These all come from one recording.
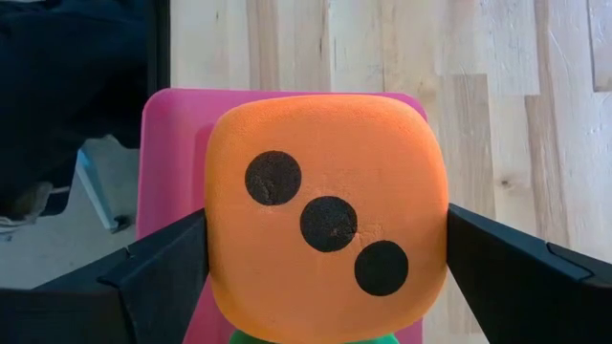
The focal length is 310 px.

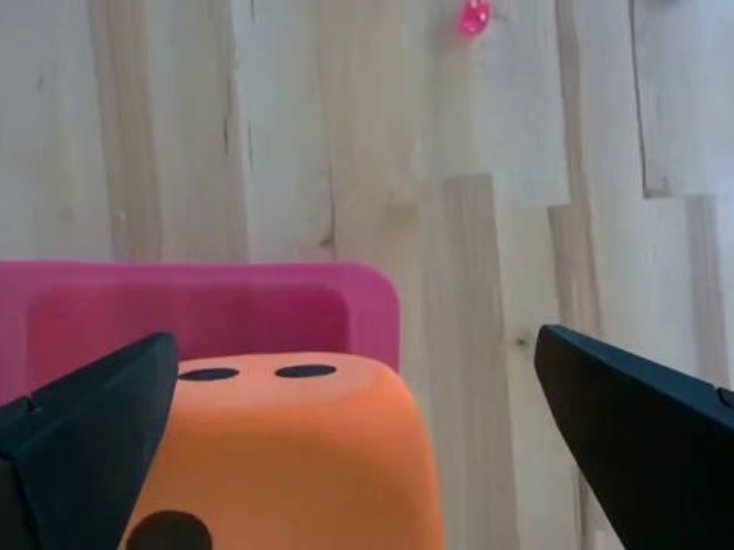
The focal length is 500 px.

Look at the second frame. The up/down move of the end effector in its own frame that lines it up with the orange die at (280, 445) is 1.5cm down.
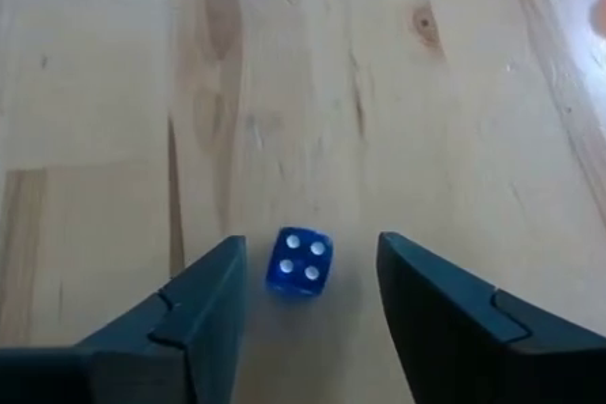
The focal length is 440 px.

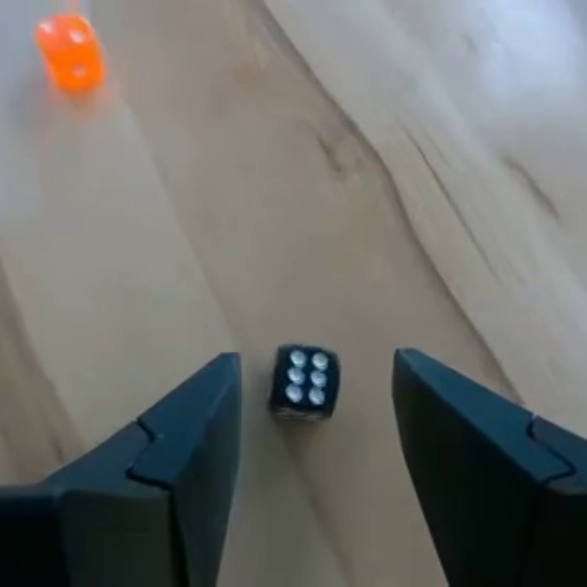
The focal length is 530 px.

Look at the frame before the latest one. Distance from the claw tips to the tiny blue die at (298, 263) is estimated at 1.0cm.
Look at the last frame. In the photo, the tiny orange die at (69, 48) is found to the left of the gripper.
